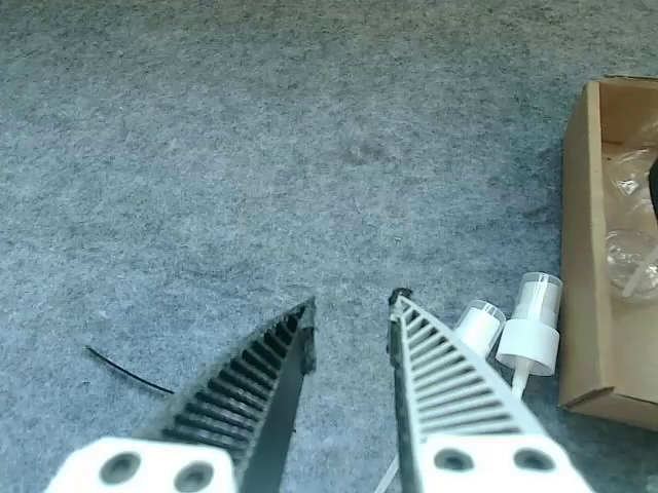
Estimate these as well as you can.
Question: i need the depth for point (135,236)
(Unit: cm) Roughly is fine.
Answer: 25

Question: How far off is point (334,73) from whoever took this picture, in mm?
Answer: 299

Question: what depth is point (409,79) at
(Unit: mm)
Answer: 291

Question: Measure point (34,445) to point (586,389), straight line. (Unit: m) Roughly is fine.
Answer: 0.23

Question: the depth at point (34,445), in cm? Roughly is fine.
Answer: 21

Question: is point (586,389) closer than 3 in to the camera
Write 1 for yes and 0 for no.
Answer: 0

